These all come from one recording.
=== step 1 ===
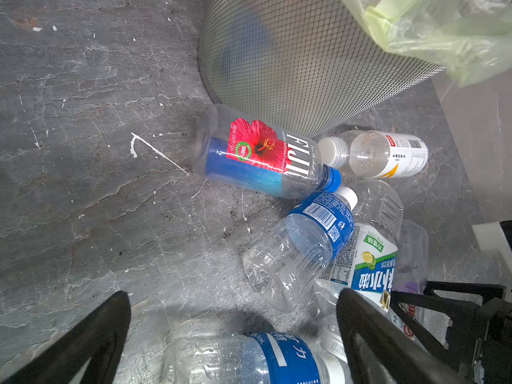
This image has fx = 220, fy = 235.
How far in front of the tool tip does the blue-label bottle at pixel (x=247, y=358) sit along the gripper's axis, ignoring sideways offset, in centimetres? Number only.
2.9
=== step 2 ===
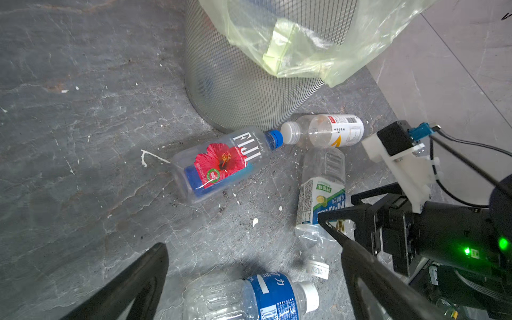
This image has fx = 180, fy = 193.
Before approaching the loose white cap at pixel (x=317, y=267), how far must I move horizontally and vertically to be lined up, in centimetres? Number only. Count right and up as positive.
+8.9, -16.2
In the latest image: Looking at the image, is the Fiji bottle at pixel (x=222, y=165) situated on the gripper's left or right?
left
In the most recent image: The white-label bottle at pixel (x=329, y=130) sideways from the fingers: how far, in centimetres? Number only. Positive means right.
+14.2
